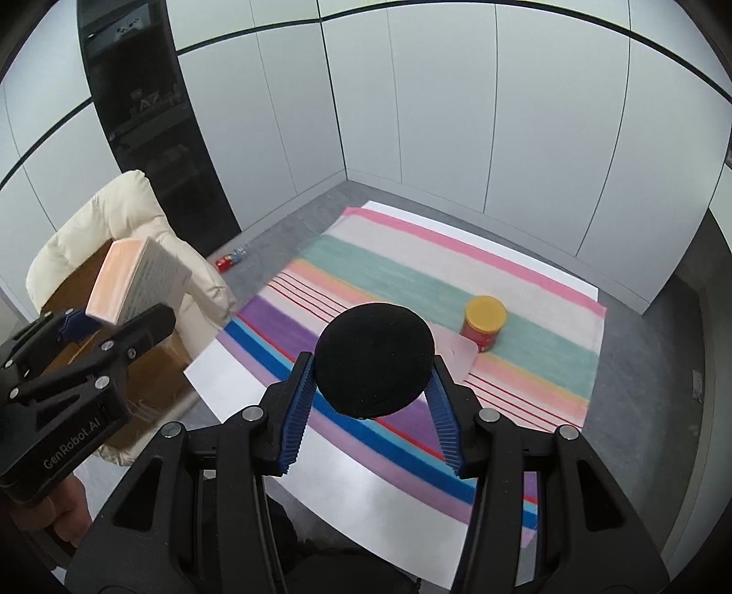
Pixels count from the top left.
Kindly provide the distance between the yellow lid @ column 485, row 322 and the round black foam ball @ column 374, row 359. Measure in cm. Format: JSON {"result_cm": 26.6}
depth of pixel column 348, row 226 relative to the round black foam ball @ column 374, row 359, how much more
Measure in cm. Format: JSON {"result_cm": 48.0}
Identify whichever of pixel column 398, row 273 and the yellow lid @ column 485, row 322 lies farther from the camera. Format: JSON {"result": "pixel column 398, row 273"}
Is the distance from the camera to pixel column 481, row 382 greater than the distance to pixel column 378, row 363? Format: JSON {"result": true}
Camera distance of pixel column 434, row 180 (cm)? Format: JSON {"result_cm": 124.8}
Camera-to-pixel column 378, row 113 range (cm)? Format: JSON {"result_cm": 118.0}
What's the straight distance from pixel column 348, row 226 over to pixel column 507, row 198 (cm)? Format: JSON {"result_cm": 81.0}
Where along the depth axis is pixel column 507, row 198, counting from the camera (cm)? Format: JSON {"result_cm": 103.9}
